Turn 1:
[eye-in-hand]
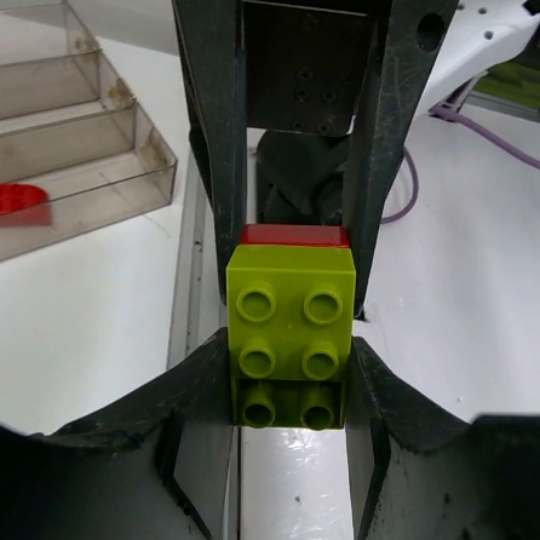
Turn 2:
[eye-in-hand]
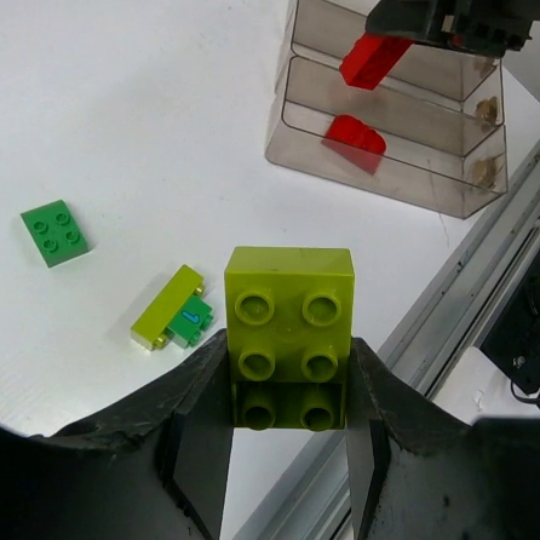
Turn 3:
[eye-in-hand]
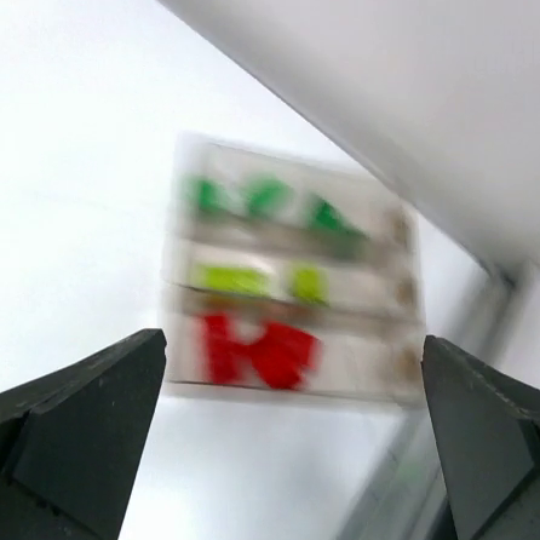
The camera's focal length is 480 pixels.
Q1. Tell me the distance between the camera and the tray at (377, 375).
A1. It's 48.3 cm away.

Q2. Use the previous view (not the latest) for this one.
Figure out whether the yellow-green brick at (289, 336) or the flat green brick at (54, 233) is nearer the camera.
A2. That's the yellow-green brick.

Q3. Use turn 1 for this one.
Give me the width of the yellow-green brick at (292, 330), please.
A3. Around 3.1 cm across.

